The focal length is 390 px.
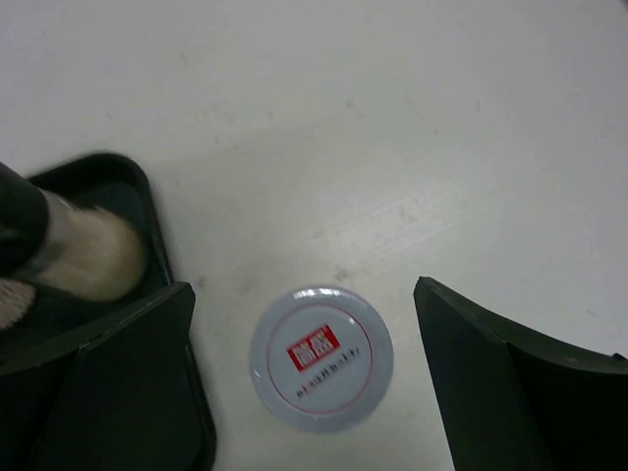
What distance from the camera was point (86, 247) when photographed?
0.709 feet

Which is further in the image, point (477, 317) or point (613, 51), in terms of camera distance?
point (613, 51)

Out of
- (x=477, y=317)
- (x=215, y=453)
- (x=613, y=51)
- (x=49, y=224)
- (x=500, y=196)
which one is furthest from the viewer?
(x=613, y=51)

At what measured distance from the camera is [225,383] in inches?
10.03

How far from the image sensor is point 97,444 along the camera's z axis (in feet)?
0.278

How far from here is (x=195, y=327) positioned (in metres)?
0.265

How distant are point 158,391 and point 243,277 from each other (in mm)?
156

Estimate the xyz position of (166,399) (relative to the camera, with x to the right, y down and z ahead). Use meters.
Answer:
(-0.047, 0.052, 0.122)

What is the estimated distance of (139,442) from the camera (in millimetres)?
104

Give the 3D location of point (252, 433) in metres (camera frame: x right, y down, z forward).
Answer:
(-0.039, 0.127, 0.246)

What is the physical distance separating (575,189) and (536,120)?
5.7cm

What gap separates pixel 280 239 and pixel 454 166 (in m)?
0.135

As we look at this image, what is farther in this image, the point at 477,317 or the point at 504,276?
the point at 504,276

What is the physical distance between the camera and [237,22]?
324mm

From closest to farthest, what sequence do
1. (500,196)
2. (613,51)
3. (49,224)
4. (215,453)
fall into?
(49,224) → (215,453) → (500,196) → (613,51)

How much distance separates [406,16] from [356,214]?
17.2 cm

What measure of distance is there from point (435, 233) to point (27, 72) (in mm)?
362

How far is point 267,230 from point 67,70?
227 millimetres

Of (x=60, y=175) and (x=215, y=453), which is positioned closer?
(x=215, y=453)

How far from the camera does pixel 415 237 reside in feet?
0.878

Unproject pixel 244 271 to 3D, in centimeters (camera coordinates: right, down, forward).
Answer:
(-4.9, 2.5, 27.2)

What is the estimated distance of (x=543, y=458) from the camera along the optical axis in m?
0.068

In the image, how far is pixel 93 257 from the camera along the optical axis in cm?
22.3
